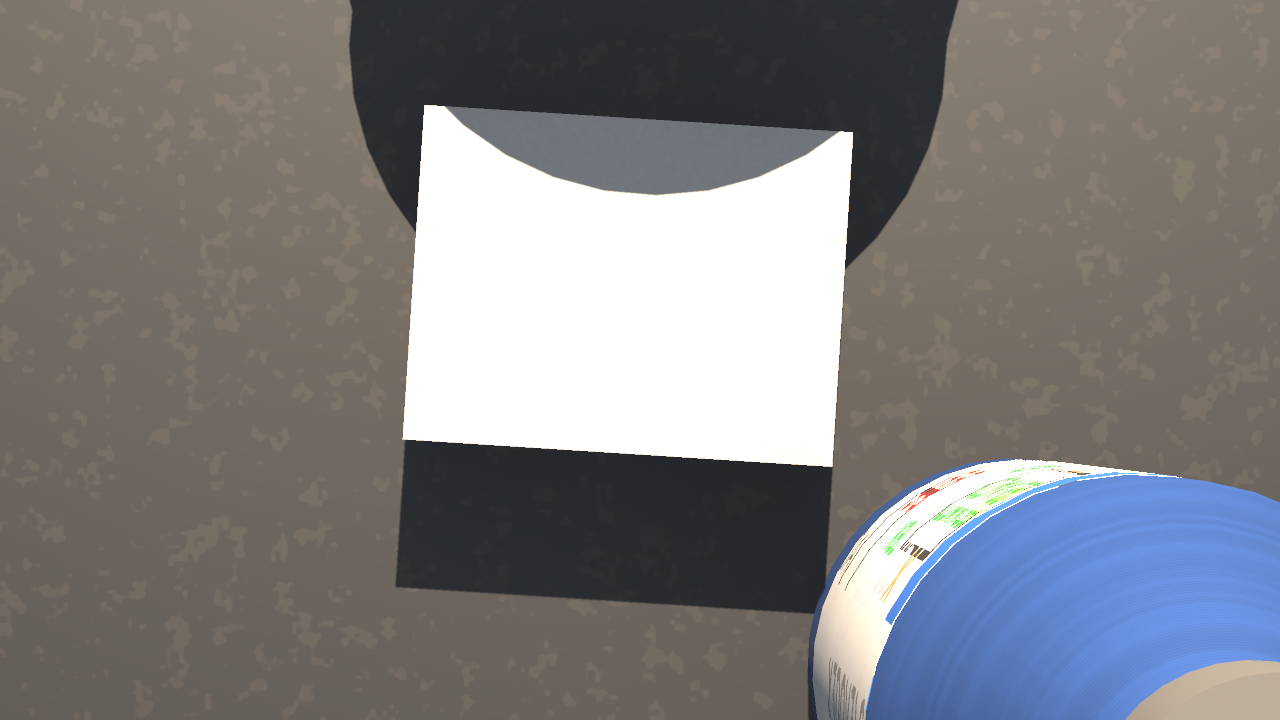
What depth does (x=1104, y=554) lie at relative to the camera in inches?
12.24

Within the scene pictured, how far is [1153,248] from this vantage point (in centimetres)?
45.8

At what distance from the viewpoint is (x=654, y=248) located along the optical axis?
430 millimetres

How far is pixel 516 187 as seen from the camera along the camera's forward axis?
1.410ft

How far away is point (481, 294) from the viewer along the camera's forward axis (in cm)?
43.0

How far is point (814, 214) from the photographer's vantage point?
430 millimetres

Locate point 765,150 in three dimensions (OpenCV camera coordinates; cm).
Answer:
(1.7, -2.9, 43.0)

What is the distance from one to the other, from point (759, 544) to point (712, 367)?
0.039 meters

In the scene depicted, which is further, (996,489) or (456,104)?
(456,104)

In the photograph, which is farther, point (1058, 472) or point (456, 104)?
point (456, 104)

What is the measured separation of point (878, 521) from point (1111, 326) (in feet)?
0.162

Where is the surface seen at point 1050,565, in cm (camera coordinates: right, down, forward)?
(4.2, 2.1, 31.3)

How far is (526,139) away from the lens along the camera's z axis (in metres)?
0.430

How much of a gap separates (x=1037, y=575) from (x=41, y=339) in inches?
7.69

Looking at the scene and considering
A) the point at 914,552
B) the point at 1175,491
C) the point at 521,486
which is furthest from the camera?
the point at 521,486

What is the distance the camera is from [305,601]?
45.7cm

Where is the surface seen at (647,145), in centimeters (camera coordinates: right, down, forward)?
(0.1, -3.0, 43.0)

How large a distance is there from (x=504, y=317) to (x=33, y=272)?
0.252 ft

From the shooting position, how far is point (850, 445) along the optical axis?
0.457m

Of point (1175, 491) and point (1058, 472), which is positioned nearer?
point (1175, 491)

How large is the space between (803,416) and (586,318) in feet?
0.109

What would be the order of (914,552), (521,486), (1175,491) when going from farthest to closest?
(521,486)
(914,552)
(1175,491)

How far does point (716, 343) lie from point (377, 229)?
0.060 m
